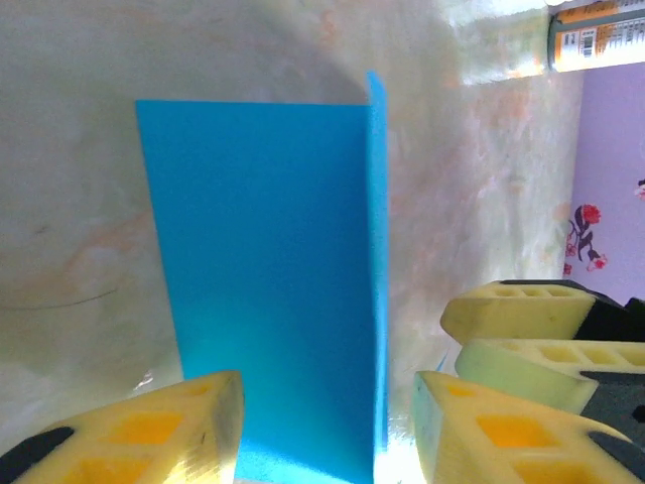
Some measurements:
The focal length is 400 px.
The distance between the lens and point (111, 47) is 3.2 in.
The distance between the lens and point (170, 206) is 3.7 in.
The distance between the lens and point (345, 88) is 5.7 in.
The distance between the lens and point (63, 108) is 3.0 in.
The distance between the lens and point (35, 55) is 2.9 in.
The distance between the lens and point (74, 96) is 3.1 in.
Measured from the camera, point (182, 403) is 2.9 in away.
